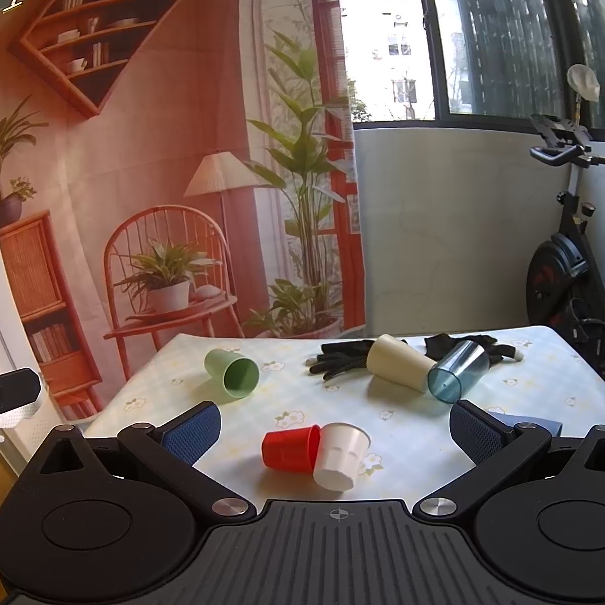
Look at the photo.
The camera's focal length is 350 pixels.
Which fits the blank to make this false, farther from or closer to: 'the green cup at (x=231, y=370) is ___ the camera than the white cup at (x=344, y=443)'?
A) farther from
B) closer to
B
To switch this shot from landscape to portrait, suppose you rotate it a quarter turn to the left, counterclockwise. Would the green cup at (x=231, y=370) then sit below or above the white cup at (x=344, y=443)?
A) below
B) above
A
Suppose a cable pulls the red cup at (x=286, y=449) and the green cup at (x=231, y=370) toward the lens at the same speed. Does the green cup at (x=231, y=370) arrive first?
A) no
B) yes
A
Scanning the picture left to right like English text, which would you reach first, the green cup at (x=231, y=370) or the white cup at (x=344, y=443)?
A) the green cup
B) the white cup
A
